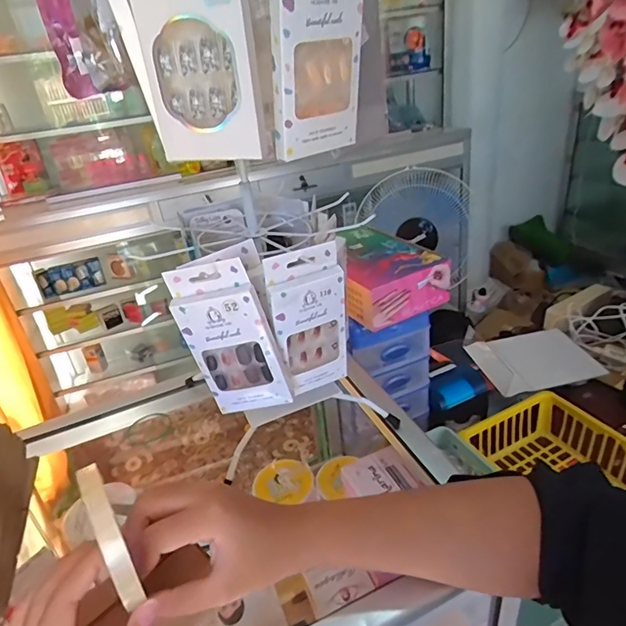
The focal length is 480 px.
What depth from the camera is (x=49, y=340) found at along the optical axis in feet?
6.581

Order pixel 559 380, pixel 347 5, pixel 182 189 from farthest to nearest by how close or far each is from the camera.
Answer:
pixel 182 189 > pixel 559 380 > pixel 347 5

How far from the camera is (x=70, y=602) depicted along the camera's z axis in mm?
267

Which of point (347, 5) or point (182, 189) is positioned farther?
point (182, 189)

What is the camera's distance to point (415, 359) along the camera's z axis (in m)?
0.739

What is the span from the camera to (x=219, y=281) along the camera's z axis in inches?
14.87

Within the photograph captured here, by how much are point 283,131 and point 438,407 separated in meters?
0.578

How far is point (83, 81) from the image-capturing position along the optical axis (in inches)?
14.36

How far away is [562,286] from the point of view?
2428mm

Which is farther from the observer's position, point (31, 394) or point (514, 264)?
point (514, 264)

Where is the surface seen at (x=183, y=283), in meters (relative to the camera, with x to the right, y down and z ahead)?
(-0.103, -0.023, 0.379)

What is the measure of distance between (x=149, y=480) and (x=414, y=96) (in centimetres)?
200.9

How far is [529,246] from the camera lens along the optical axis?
258.3 centimetres

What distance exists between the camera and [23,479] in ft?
1.616

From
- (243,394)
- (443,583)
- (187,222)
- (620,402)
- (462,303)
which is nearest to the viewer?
(443,583)

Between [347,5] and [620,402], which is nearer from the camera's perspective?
[347,5]

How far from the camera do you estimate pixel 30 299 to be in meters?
1.904

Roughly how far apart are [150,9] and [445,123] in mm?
2056

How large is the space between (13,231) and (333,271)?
1687mm

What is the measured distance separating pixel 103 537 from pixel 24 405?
1.494 meters

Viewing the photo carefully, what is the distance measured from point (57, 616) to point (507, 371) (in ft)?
2.470

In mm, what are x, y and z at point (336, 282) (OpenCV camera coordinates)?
(20, -27, 411)

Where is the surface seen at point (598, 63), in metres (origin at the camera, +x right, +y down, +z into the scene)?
(0.537, -0.469, 0.900)
